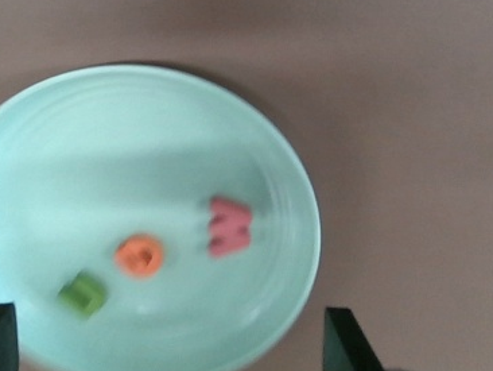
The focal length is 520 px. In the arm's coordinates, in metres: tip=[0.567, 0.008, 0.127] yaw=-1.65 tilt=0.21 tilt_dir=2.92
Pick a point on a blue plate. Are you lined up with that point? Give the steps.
Blue plate: at (100, 155)
Spot straight below the gripper: (194, 161)
Offset right in the image ≈ -0.051 m
Offset up in the image ≈ 0.003 m
Image right, in the arm's axes = (cos(yaw), sin(yaw)) = (cos(-1.65), sin(-1.65)) = (-0.079, -0.997)
Image up, in the arm's axes = (-sin(yaw), cos(yaw)) = (0.997, -0.079)
Move = offset right · image right + offset up · image up = -0.051 · (-0.079, -0.997) + 0.003 · (0.997, -0.079) = (0.007, 0.051) m
New position = tip + move = (0.567, 0.008) + (0.007, 0.051) = (0.574, 0.059) m
Length of the move = √(0.007² + 0.051²) = 0.051 m
Lined up (within 0.02 m)? 0.051 ≥ 0.02, so no
